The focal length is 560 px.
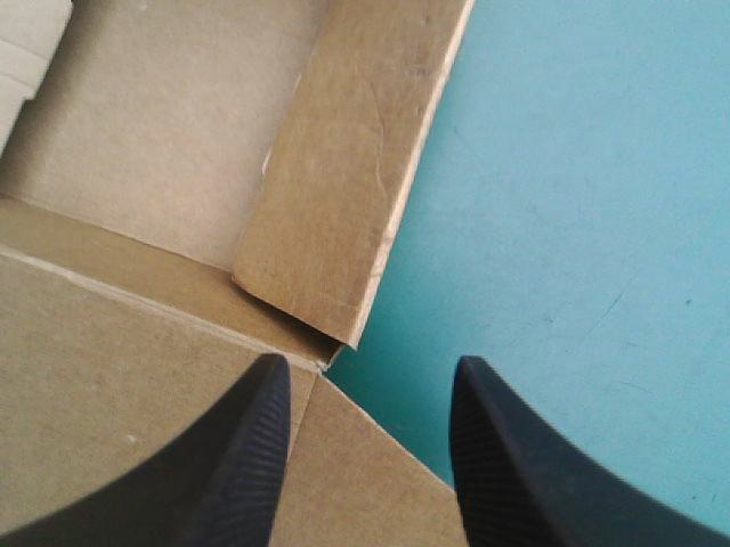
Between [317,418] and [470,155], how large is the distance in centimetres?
17.9

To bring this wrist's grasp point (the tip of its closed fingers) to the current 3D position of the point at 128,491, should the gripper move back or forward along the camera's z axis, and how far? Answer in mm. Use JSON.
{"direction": "back", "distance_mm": 52}

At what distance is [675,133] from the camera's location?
1.020 ft

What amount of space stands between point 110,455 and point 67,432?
0.018 meters

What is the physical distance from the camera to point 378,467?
0.687 feet

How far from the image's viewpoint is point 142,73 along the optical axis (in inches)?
13.11

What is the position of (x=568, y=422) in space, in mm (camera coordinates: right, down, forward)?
(110, 94, 306)

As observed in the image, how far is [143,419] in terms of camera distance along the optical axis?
0.219 metres

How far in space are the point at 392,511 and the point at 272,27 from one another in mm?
264

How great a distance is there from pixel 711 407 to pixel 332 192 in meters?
0.231

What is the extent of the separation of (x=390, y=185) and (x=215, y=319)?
0.087 m

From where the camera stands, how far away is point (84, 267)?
0.750ft

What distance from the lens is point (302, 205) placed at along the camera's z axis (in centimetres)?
26.9

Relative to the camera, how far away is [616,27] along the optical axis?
31.7 centimetres

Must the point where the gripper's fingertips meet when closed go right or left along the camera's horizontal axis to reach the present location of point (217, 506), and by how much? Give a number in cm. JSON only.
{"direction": "left", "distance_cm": 1.9}

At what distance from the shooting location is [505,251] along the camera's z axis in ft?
1.029

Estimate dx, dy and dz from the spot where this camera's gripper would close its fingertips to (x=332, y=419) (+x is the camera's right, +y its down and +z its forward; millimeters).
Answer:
(-13, 31, 83)

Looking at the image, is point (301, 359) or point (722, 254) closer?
point (301, 359)

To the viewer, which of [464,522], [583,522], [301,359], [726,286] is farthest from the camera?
[726,286]

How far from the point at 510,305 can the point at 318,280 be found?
12.4cm

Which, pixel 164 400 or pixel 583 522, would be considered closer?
pixel 583 522

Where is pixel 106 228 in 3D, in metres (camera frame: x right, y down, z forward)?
(-0.149, -0.011, 0.329)

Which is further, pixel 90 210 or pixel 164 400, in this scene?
pixel 90 210

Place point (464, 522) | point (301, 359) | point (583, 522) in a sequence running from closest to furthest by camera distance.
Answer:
point (583, 522), point (464, 522), point (301, 359)

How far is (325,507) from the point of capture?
0.211 meters

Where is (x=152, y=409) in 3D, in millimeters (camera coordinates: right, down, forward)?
(-81, 63, 218)

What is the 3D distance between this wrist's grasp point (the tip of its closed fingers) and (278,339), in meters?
0.108
